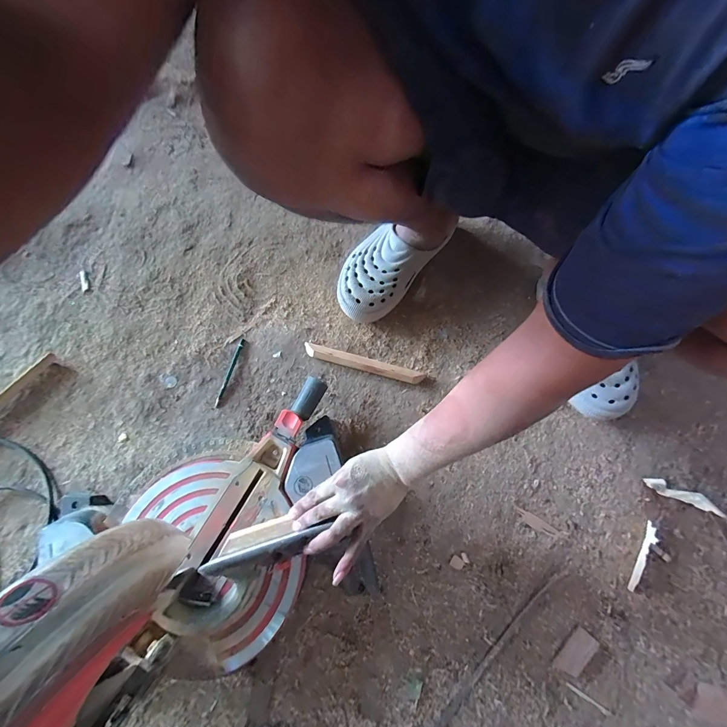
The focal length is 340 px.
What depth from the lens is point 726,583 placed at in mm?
545

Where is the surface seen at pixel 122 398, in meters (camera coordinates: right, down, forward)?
(-0.435, 0.064, 0.621)

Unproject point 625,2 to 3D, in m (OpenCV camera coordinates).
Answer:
(0.128, -0.177, 0.168)

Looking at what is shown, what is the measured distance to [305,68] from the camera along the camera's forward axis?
0.213 meters

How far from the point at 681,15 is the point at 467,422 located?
31.3cm

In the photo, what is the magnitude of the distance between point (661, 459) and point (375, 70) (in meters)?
0.717

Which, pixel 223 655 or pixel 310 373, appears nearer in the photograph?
pixel 223 655

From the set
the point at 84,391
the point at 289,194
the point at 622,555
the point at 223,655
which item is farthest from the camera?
the point at 84,391

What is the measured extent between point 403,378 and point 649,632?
0.542 meters

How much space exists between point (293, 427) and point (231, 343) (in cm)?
22.8

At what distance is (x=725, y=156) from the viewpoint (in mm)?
172

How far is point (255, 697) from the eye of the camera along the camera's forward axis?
1.611 ft

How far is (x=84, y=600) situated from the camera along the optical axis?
0.692ft

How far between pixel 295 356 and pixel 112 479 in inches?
14.40

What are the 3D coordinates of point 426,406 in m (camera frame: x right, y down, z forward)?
(0.112, 0.076, 0.614)

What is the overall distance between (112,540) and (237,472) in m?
0.271

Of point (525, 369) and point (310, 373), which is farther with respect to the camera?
point (310, 373)

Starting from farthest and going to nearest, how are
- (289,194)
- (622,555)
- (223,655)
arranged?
(622,555) → (223,655) → (289,194)

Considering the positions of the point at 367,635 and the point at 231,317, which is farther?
the point at 231,317

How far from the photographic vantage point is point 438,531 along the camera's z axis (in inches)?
22.24

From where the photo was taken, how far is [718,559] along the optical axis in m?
0.554

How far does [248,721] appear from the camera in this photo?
483mm

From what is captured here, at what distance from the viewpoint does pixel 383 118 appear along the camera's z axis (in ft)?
0.803
